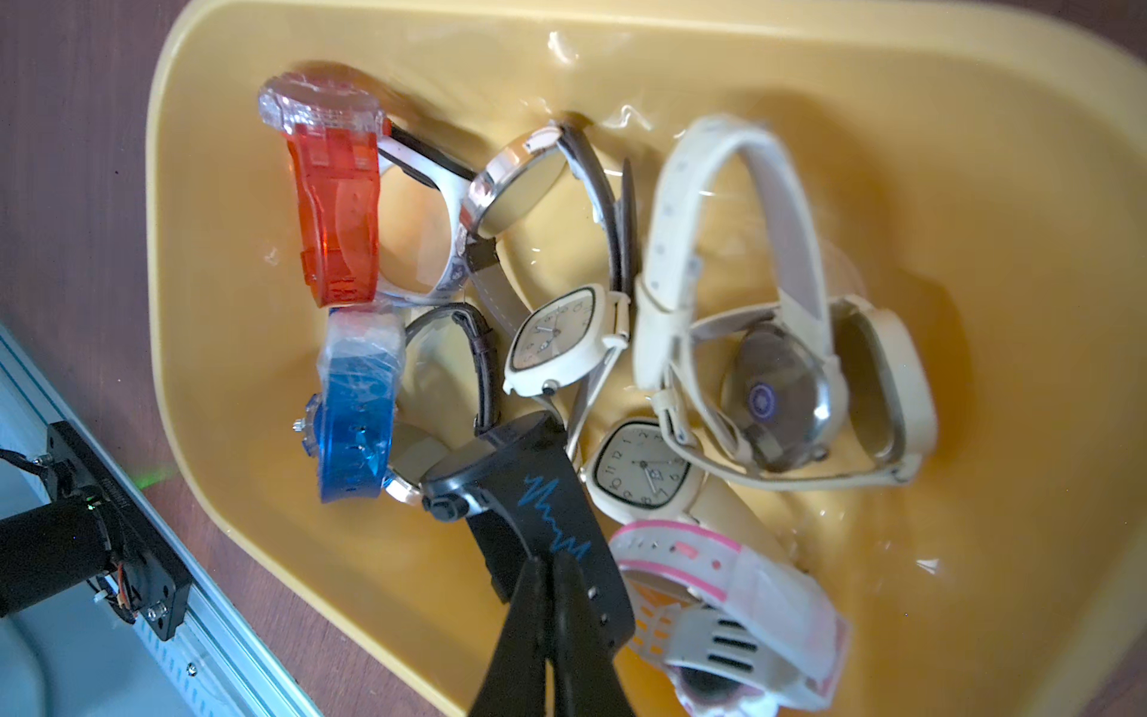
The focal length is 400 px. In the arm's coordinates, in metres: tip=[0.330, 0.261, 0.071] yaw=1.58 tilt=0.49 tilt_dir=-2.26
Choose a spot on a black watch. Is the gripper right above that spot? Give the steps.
Black watch: pixel (516, 471)
Going straight down, the gripper lands at: (600, 508)
Error right in the image ≈ -0.017 m
Error up in the image ≈ 0.019 m
Image right, in the arm's axes = (cos(yaw), sin(yaw)) = (cos(1.58), sin(1.58)) = (-0.009, 1.000)
Image up, in the arm's axes = (-sin(yaw), cos(yaw)) = (-1.000, -0.009)
Move = error right * image right + error up * image up = -0.017 * (-0.009, 1.000) + 0.019 * (-1.000, -0.009) = (-0.019, -0.017) m
Goal = tip + move = (0.330, 0.261) + (-0.019, -0.017) = (0.311, 0.244) m
Length of the move = sqrt((-0.019)^2 + (-0.017)^2) = 0.025 m
Lined up (within 0.02 m)? 0.025 >= 0.02, so no
